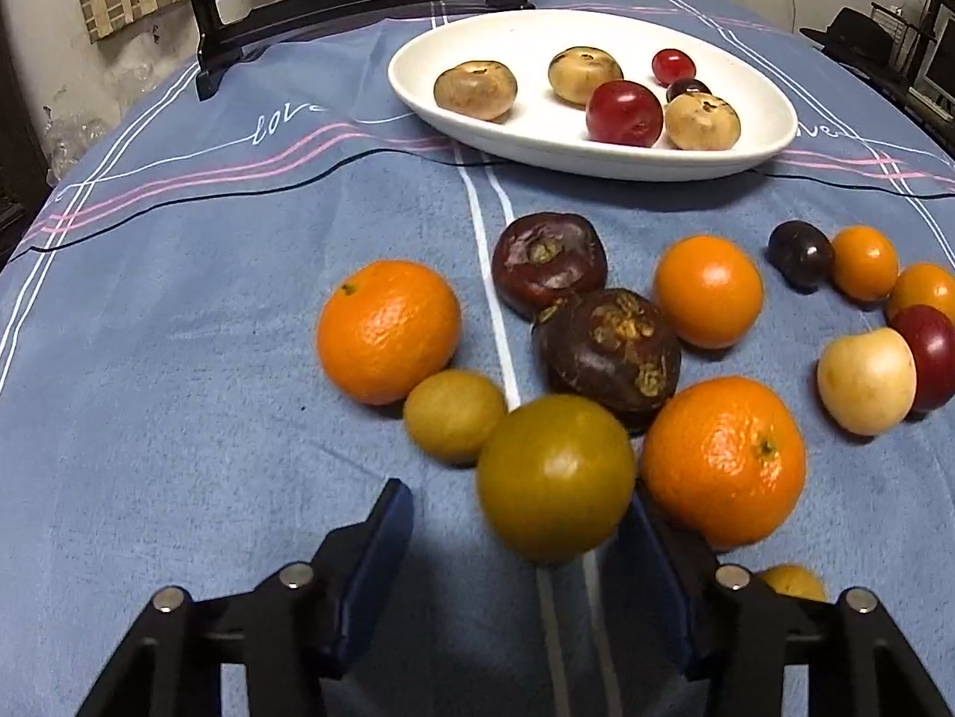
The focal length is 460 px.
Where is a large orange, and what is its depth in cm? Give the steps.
Location: (388, 328)
Edges: (327, 375), (446, 282)
Span in the image = √((446 - 327)² + (375 - 282)²) = 151 px
Physical span ≈ 4.3 cm
Distance = focal length × physical span / span in the image = 460 × 4.3 / 151 = 13.1 cm
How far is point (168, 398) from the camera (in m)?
0.14
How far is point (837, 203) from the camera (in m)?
0.21
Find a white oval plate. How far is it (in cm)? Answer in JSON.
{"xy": [534, 118], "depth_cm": 23.6}
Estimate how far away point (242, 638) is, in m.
0.06
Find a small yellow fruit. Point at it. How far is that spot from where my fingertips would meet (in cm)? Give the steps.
Where the fingertips would meet: pixel (513, 489), depth ≈ 13.1 cm
Small yellow fruit: pixel (450, 412), depth ≈ 11.7 cm
Ahead = object depth - fingertip depth = 11.7 - 13.1 = -1.4 cm
Right of the fingertips ≈ -1.6 cm
Down from the fingertips ≈ -2.4 cm
Straight-line distance = √(ahead² + right² + down²) = √((-1.4)² + (-1.6)² + (-2.4)²) = 3.2 cm
